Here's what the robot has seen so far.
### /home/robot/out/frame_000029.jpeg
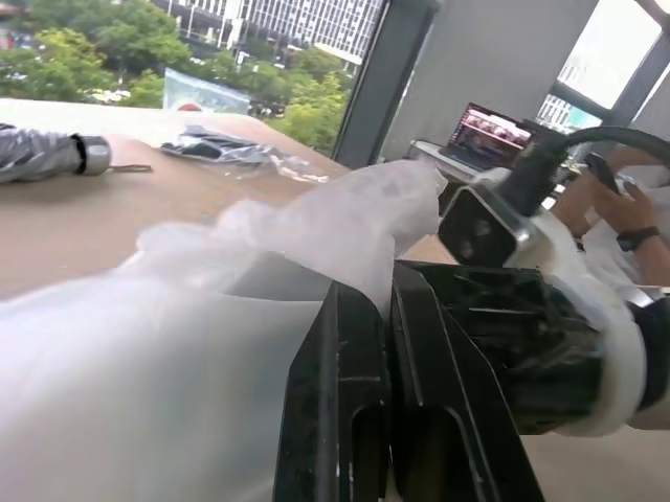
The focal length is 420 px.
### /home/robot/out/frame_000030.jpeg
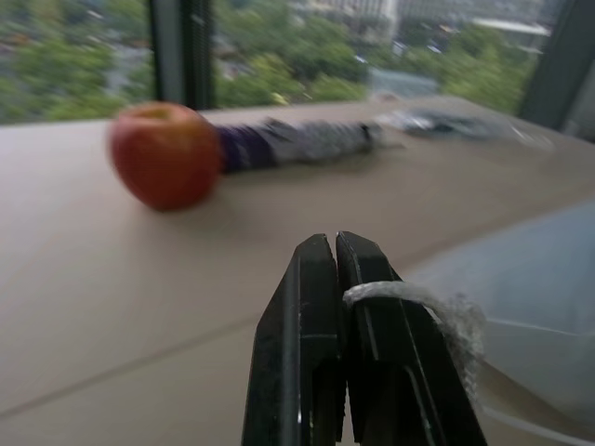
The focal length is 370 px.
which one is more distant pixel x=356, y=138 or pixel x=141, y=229 pixel x=356, y=138
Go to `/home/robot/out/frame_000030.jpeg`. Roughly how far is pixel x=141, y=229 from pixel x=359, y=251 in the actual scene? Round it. 10 inches
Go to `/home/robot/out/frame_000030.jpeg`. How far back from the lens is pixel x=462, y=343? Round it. 3 inches
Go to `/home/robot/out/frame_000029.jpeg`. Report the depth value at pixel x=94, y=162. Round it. 15 inches
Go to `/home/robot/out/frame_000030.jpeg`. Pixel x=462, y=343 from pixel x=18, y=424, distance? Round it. 8 inches
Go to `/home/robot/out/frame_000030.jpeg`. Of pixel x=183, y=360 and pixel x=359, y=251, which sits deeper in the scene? pixel x=183, y=360
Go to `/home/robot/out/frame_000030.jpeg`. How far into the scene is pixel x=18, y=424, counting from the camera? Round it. 7 inches
